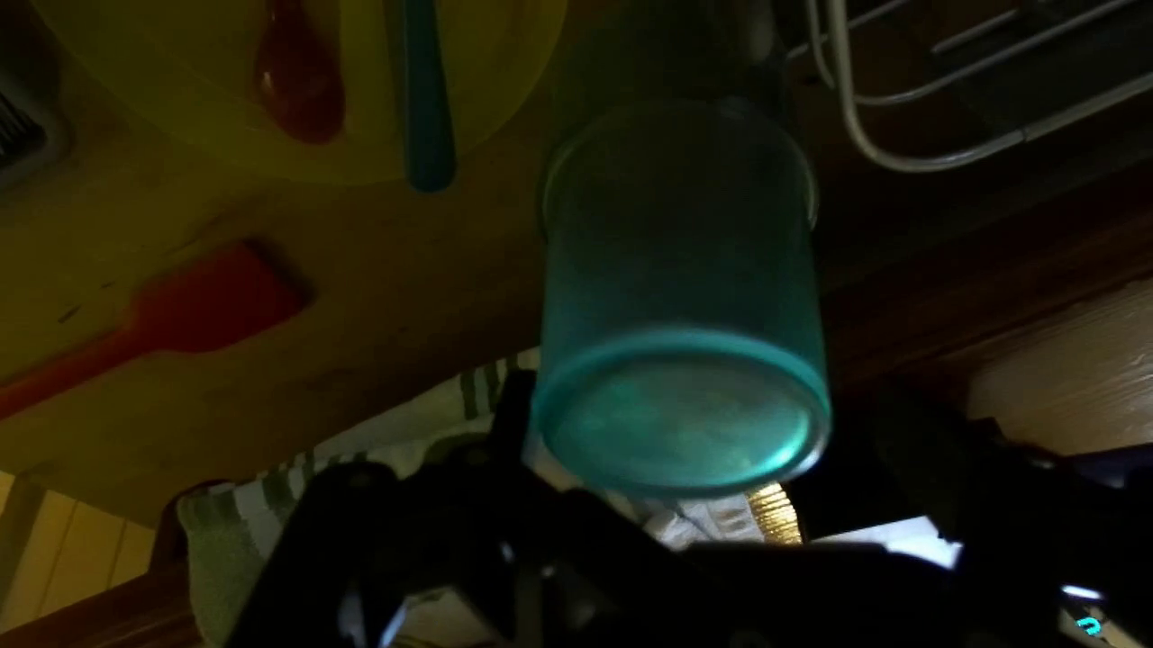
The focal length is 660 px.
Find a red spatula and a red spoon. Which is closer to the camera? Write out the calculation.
Red spatula: at (217, 301), depth ≈ 35.3 cm
Red spoon: at (302, 82), depth ≈ 27.1 cm
Comparison: 27.1 < 35.3
Closer to the camera: red spoon
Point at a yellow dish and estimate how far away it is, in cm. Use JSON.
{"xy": [197, 82], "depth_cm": 26.5}
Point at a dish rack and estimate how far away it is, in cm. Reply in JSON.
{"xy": [918, 165], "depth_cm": 21.9}
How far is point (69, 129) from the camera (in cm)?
23.8
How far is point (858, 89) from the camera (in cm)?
26.1
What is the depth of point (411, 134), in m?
0.277
